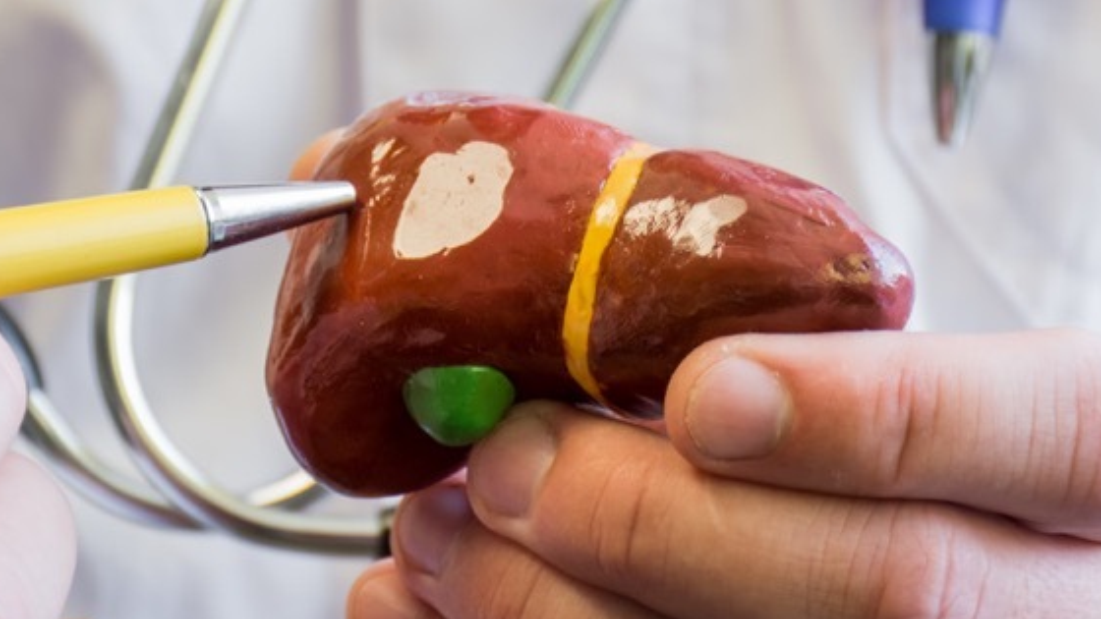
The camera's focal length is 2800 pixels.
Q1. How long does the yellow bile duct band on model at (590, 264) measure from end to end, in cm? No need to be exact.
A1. Roughly 3 centimetres.

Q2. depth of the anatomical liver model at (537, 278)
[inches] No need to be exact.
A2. Roughly 13 inches.

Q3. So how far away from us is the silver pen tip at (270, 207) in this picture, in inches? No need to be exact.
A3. Roughly 13 inches.

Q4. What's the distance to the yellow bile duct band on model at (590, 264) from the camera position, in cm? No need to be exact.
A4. Roughly 32 centimetres.

